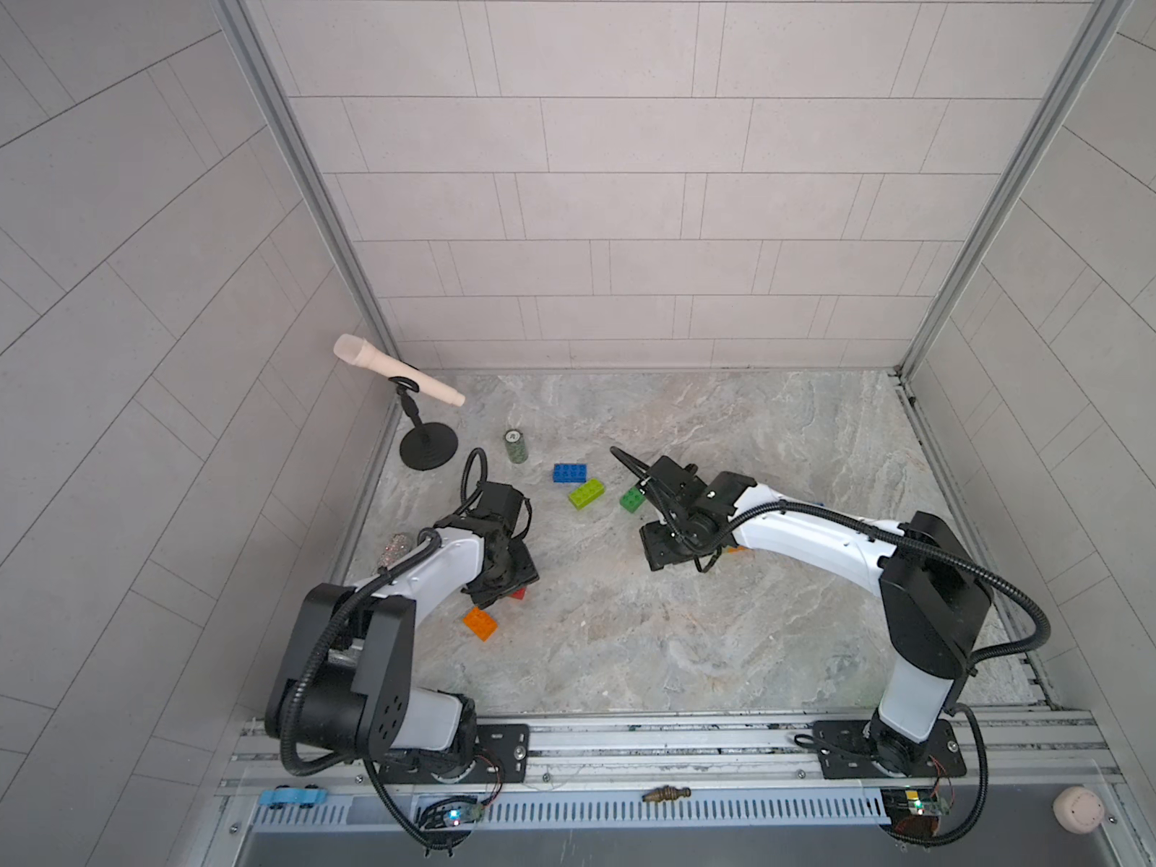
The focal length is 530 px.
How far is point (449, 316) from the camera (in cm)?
112.3
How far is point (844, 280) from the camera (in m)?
1.07
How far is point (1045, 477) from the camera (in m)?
0.85
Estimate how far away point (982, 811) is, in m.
0.68
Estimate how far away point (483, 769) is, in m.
0.71
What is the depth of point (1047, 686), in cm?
83.7
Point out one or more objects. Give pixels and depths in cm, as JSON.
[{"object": "green battery cell", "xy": [514, 440], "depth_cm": 101.1}, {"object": "black microphone stand", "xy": [428, 446], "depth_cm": 105.7}, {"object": "beige microphone", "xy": [356, 350], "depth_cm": 84.3}, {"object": "blue clip on rail", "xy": [268, 796], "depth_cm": 67.5}, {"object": "pink round knob", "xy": [1078, 811], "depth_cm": 67.2}, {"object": "brass fitting", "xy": [665, 794], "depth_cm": 69.5}]
